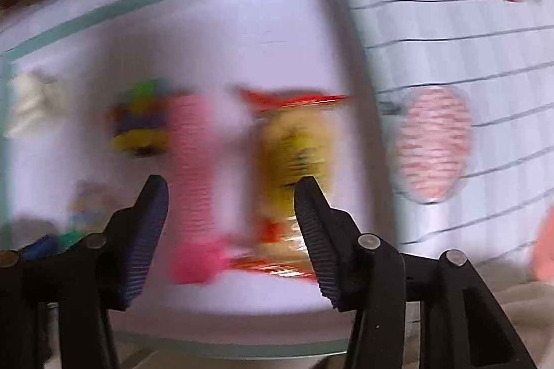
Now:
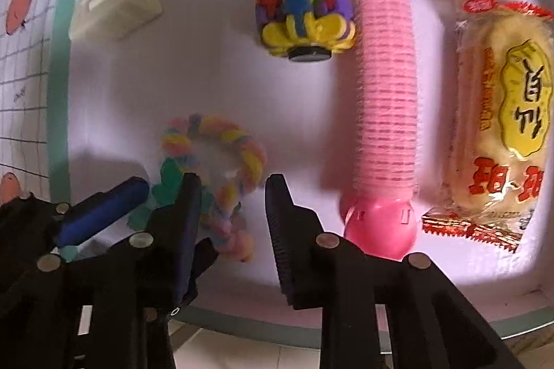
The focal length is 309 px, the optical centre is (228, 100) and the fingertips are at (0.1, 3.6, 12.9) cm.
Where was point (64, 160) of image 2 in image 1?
[7, 222]
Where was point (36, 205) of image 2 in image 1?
out of view
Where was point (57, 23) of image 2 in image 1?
out of view
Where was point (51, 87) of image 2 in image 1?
out of view
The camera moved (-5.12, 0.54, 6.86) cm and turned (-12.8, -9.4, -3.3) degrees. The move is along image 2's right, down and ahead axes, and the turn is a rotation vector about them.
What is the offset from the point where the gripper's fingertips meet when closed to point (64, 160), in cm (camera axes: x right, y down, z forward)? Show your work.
In image 1: (7, 222)
Lens distortion: too large to triangulate
Estimated depth ≈ 17.9 cm
Right of the camera ≈ -10.7 cm
Down from the camera ≈ 4.0 cm
From the fingertips = (right, down, depth) - fingertips = (-10.7, 4.0, 17.9) - (0.1, 3.6, 12.9) = (-10.8, 0.4, 5.0) cm
Between the fingers? no
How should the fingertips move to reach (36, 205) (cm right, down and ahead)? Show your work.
In image 1: out of view, so can't triangulate
Estimated depth ≈ 13.6 cm
Right of the camera ≈ -10.3 cm
Down from the camera ≈ 5.7 cm
From the fingertips = (right, down, depth) - fingertips = (-10.3, 5.7, 13.6) - (0.1, 3.6, 12.9) = (-10.4, 2.1, 0.7) cm
Between the fingers? no
